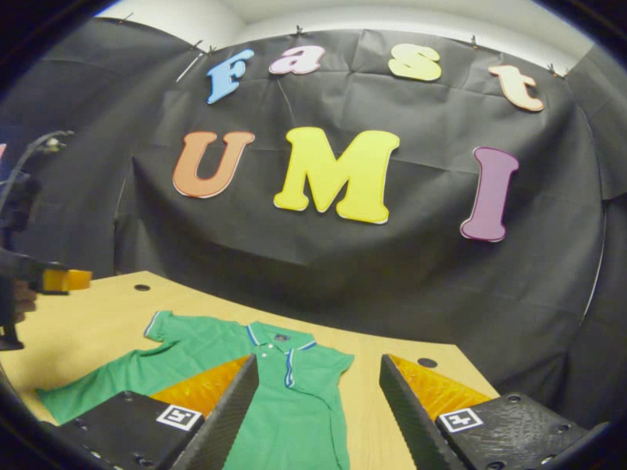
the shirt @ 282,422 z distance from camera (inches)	10
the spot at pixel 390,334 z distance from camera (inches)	26
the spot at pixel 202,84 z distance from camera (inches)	33
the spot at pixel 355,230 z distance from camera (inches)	27
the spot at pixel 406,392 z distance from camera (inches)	3
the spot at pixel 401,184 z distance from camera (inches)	26
